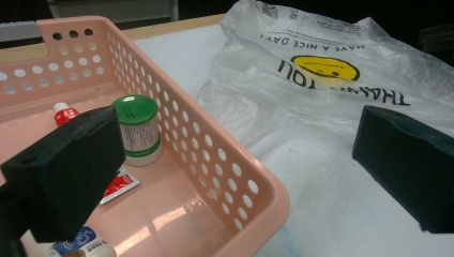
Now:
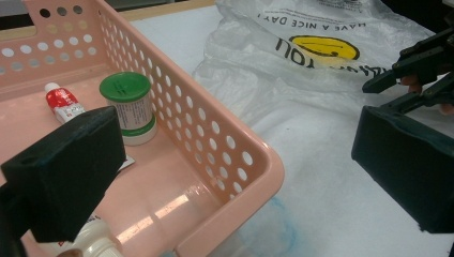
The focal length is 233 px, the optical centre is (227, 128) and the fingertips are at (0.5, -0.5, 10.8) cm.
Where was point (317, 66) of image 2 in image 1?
[318, 87]
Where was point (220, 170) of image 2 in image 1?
[224, 194]
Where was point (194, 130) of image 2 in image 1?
[200, 154]
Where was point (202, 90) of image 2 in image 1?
[205, 113]
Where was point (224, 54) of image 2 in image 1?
[228, 76]
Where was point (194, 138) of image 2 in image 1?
[199, 162]
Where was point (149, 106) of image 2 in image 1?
[155, 128]
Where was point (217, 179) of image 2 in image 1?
[222, 202]
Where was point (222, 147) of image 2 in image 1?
[227, 172]
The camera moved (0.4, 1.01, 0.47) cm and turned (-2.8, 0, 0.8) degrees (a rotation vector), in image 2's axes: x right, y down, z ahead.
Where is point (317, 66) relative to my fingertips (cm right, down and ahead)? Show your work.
Match in image 1: (318, 87)
Lens distortion: small
Corrected for the turn = (318, 87) rotated by (2.8, 0, -0.8) degrees = (318, 74)
Shift in y = 74 - 66 = 8 px, too small to triangulate
Depth: about 33.0 cm
Right of the camera = (x - centre x) * depth / focal length = (317 - 227) * 33.0 / 233 = 12.7 cm
Down from the camera = (y - centre y) * depth / focal length = (66 - 128) * 33.0 / 233 = -8.8 cm
Offset = (right, down, depth) - fingertips = (12.7, -8.8, 33.0) - (0.5, -0.5, 10.8) = (12.2, -8.3, 22.2) cm
Would closing now pinch that exact spot? no
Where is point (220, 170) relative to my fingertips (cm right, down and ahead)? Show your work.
Match in image 1: (224, 194)
Lens distortion: small
Corrected for the turn = (224, 194) rotated by (2.8, 0, -0.8) degrees = (225, 182)
Shift in y = 182 - 170 = 12 px
Pixels from centre = 182 - 128 = 54 px
Depth = (focal length * move down - pixels from centre * move ahead) / shift = (233 * 1.01 - 54 * 0.47) / 12 = (235.33 - 25.38) / 12 = 209.95 / 12 = 17.5 cm
Right of the camera = (x - centre x) * depth / focal length = (220 - 227) * 17.5 / 233 = -0.5 cm
Down from the camera = (y - centre y) * depth / focal length = (170 - 128) * 17.5 / 233 = 3.2 cm
Offset = (right, down, depth) - fingertips = (-0.5, 3.2, 17.5) - (0.5, -0.5, 10.8) = (-1.0, 3.7, 6.7) cm
Would closing now pinch that exact spot? no
